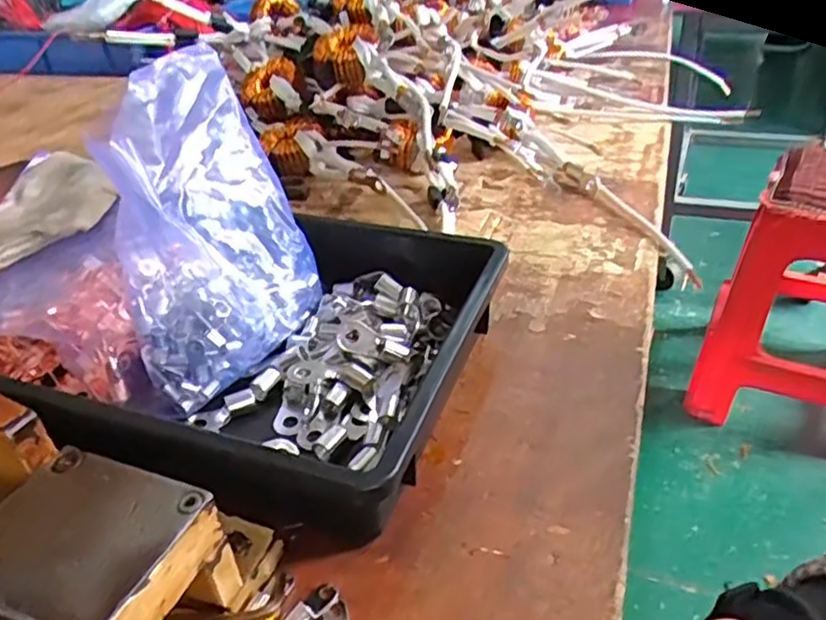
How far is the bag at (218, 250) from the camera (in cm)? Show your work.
Endpoints: (129, 74), (260, 363)
Real span ~ 21.5 cm
Apparent span = sqrt((260 - 129)**2 + (363 - 74)**2) = 317 px
Focal length ~ 670 px
Distance = focal length * real span / apparent span = 670 * 21.5 / 317 = 45.4 cm
